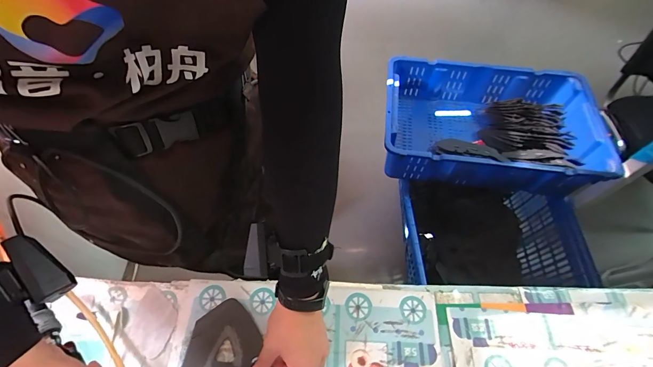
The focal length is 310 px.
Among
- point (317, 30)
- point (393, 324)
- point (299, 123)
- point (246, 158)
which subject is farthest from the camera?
point (393, 324)

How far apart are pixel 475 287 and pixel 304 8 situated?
1.579 feet

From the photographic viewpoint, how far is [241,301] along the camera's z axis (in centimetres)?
48.8

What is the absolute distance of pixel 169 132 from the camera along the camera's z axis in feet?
1.076

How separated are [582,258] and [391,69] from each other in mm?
860

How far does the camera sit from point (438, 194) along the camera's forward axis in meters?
1.233

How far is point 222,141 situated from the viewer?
1.225 feet

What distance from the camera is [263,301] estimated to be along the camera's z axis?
489mm

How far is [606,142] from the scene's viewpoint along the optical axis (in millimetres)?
997

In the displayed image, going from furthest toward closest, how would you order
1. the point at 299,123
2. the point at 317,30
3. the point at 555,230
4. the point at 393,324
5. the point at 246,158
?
the point at 555,230
the point at 393,324
the point at 246,158
the point at 299,123
the point at 317,30

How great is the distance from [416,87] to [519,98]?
35.3cm

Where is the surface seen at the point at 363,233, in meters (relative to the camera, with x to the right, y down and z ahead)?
(0.162, 0.223, 1.392)

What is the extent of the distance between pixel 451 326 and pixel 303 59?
1.435 feet

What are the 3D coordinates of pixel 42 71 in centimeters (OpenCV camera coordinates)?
(-22.9, -9.0, 25.4)

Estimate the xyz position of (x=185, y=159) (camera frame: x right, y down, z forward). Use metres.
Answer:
(-0.158, -0.027, 0.353)

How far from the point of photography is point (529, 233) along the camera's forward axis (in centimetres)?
122.1

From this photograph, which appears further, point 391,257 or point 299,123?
point 391,257

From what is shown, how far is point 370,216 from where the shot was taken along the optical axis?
1.407 m

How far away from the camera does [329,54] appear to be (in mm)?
307

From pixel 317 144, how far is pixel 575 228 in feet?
3.446

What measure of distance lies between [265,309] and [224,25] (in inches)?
15.59

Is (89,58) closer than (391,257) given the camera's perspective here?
Yes
